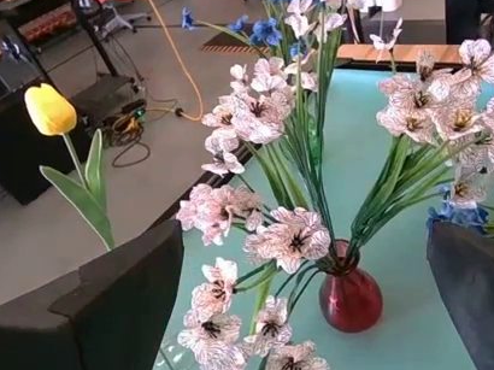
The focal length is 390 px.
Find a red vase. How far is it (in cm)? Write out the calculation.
Pixel: (348, 298)
Endpoints: (322, 286), (377, 286)
Span in pixels = 377 - 322 = 55 px
True span ~ 5.9 cm
Depth = focal length * true span / span in pixels = 390 * 5.9 / 55 = 41.8 cm
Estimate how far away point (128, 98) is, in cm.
328.9
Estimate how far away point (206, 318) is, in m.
0.193
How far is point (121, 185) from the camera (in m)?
2.416
